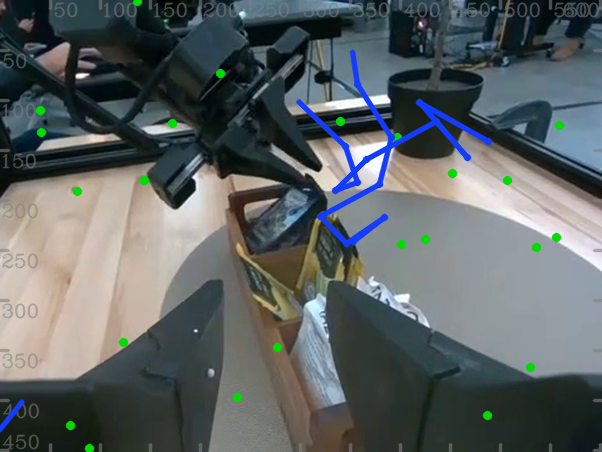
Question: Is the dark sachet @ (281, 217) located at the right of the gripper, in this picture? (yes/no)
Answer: yes

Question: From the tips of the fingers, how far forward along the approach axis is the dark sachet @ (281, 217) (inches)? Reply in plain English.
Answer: The forward distance from the fingertips along the gripper's pointing direction to the dark sachet @ (281, 217) is 9.5 inches.

